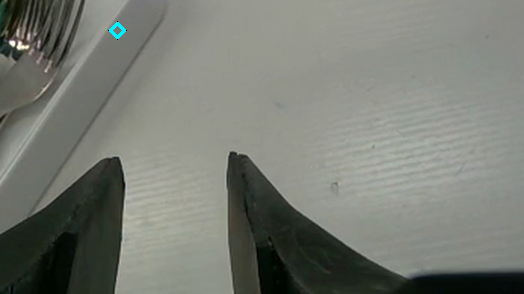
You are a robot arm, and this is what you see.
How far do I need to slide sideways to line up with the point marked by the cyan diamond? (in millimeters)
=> Left: 29 mm.
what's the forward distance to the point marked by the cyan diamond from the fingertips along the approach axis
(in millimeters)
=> About 115 mm.
